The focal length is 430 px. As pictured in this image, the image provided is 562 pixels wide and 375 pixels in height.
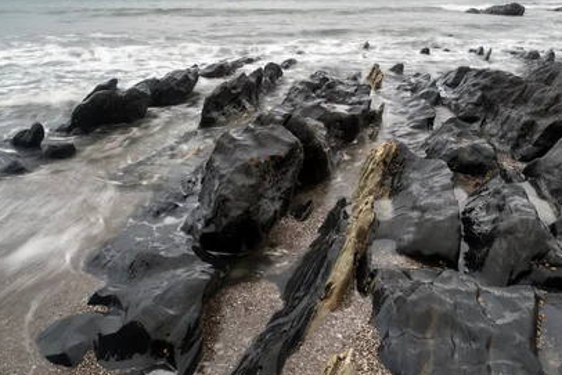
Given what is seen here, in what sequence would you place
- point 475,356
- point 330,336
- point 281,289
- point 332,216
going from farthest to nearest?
point 332,216 > point 281,289 > point 330,336 > point 475,356

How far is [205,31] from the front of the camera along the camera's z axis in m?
27.1

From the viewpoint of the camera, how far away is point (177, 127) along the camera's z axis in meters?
9.43

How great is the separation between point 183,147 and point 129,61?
1065 cm

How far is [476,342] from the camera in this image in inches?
111

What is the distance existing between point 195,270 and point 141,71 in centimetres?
1299

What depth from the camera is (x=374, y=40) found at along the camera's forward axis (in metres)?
22.8

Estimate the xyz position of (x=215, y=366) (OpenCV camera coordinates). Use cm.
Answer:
(-49, 134, 337)

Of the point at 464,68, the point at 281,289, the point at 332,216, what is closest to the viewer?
the point at 281,289

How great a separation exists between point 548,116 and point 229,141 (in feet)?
18.2

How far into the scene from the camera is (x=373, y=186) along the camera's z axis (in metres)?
5.58

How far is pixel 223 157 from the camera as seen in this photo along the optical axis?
5.55 metres

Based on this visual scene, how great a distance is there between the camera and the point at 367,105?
8.98 metres

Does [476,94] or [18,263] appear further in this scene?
[476,94]

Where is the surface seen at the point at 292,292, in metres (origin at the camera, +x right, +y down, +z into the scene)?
(0.11, 0.96, 4.04)

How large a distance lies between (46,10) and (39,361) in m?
48.8

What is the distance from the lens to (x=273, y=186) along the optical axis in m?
5.33

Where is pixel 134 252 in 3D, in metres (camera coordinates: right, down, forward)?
(-1.55, 0.69, 4.71)

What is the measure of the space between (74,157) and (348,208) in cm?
520

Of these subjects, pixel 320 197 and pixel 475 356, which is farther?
pixel 320 197

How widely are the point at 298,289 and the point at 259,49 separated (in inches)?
706

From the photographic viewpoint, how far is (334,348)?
3.14 m

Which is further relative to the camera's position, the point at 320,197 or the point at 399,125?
the point at 399,125
